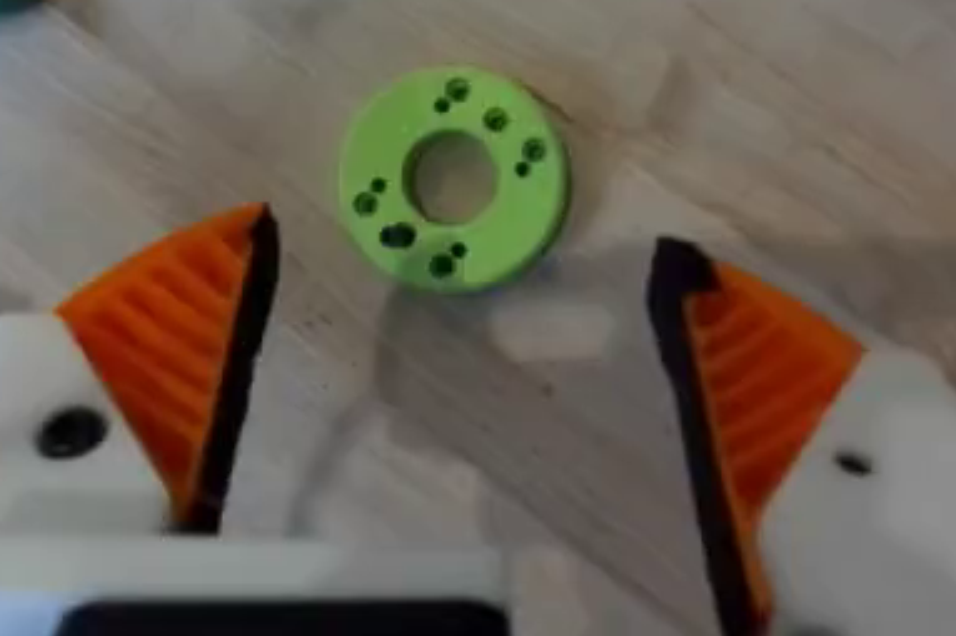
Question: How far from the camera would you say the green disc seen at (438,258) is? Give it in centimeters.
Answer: 35.2 centimeters

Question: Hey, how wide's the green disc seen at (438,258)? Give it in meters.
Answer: 0.087 meters

